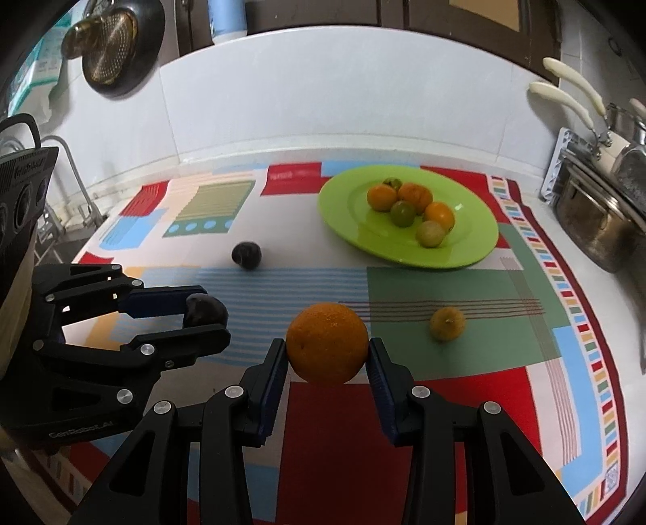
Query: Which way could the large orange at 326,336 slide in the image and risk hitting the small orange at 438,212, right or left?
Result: right
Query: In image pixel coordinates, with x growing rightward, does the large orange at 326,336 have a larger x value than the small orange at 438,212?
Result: no
